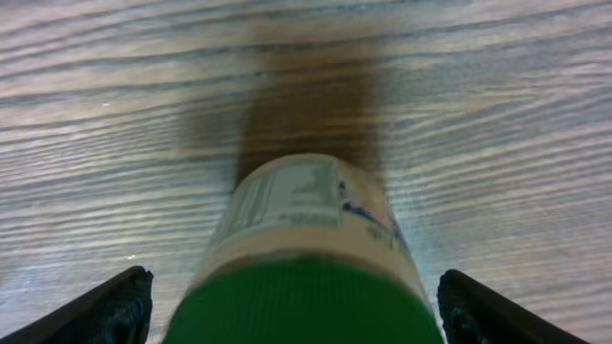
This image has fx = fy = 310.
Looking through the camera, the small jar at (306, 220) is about 0.07 m away.
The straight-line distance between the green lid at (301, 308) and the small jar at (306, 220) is 0.02 m.
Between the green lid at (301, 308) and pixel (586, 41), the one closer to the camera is the green lid at (301, 308).
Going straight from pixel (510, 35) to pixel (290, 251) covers 0.10 m.
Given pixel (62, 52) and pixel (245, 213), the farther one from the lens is pixel (62, 52).
